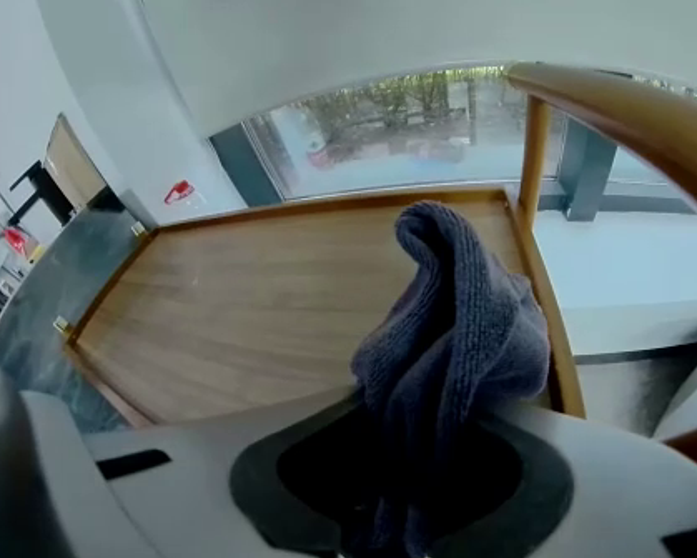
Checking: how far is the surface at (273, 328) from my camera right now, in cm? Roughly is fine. Approx. 22 centimeters
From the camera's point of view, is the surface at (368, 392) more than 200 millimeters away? No
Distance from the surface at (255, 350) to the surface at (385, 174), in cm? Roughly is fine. Approx. 72 centimeters
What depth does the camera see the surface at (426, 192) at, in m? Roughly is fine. Approx. 0.25 meters
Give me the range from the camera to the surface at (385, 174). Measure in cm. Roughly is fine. Approx. 78 centimeters
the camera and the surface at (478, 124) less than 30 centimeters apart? No
